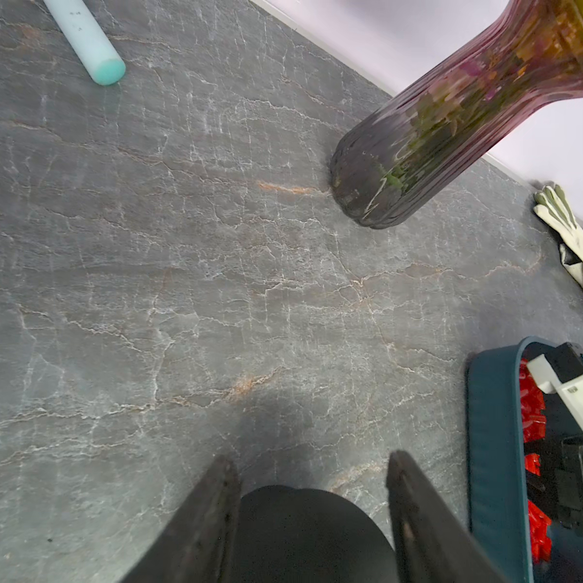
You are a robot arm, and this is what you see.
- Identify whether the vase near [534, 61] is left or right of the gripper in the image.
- The vase near [534, 61] lies to the gripper's right.
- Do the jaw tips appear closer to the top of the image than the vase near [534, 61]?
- No.
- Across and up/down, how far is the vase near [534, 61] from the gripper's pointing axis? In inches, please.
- To line the gripper up with the vase near [534, 61] in its own frame, it should move 5.3 inches to the right and 4.4 inches up.
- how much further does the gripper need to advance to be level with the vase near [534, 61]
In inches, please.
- For the fingertips to be even with the vase near [534, 61], the arm must advance 6.6 inches.
